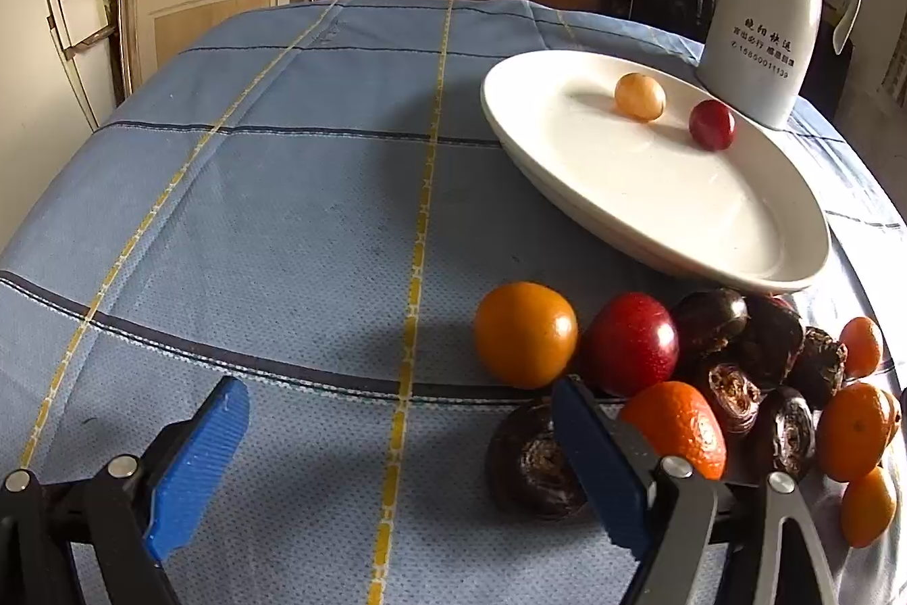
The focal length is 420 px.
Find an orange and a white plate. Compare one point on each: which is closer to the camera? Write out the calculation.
Orange: at (523, 324), depth ≈ 12.9 cm
White plate: at (737, 218), depth ≈ 20.1 cm
Comparison: 12.9 < 20.1
Answer: orange
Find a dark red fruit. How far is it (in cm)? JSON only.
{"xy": [628, 351], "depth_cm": 12.3}
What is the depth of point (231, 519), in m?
0.115
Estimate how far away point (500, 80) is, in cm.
24.4
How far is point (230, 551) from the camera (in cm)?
10.7
